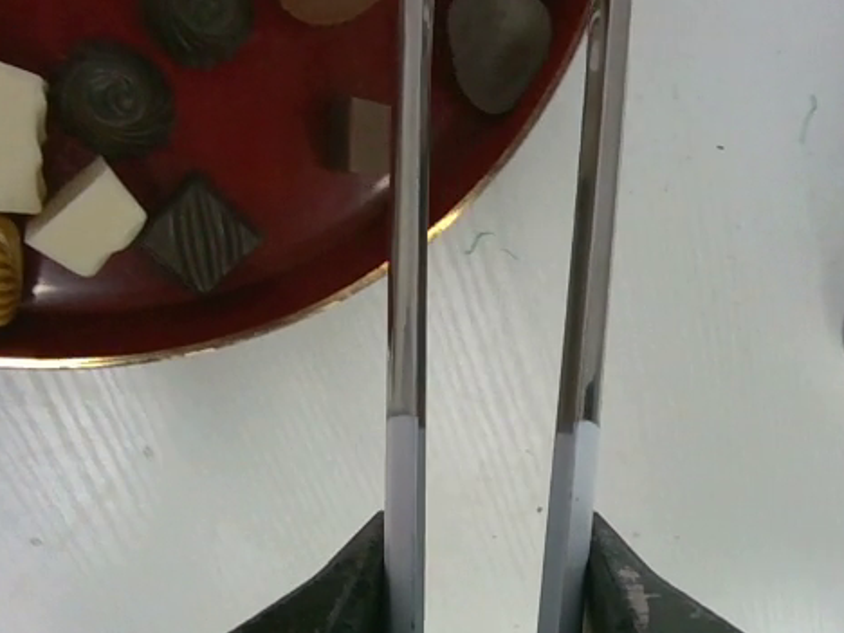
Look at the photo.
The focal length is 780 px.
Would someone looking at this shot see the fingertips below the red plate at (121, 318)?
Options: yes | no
yes

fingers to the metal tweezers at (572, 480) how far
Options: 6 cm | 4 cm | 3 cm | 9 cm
4 cm

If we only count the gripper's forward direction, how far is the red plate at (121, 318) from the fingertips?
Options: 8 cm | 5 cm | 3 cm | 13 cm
8 cm

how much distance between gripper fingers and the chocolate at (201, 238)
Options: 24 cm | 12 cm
12 cm

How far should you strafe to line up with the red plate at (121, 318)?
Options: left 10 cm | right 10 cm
left 10 cm

